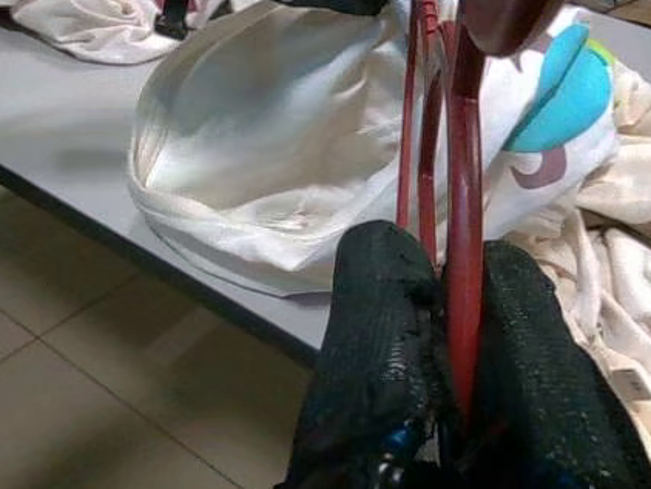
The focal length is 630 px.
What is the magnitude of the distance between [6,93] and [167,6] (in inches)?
9.60

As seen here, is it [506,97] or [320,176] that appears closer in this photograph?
[506,97]

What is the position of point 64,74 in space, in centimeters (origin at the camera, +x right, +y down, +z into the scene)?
(-18.9, -12.4, 46.7)

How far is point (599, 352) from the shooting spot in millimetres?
259

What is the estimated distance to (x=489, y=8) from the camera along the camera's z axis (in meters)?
0.061

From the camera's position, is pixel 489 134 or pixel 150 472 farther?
pixel 150 472

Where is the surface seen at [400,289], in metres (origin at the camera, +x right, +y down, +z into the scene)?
(0.009, 0.005, 0.073)

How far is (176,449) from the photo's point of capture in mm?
997

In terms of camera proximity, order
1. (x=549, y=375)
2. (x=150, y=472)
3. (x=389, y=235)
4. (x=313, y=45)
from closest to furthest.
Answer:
1. (x=549, y=375)
2. (x=389, y=235)
3. (x=313, y=45)
4. (x=150, y=472)

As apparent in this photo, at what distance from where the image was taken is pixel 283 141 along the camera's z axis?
301mm

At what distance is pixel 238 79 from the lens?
0.991 ft

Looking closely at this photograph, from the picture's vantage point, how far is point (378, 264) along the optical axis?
0.077 m

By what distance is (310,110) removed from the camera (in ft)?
0.948

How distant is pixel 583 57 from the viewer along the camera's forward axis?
0.768 ft

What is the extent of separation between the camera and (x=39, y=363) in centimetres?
110.1

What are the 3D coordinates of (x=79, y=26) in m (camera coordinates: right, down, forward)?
(-0.188, -0.167, 0.490)

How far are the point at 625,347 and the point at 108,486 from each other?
34.09 inches

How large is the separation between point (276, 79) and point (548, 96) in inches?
5.05

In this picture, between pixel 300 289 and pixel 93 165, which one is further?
pixel 93 165

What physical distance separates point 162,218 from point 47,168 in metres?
0.107

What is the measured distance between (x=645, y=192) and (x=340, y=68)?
0.176 m

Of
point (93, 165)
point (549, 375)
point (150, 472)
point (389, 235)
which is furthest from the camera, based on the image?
point (150, 472)

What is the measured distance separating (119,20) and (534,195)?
1.259 ft
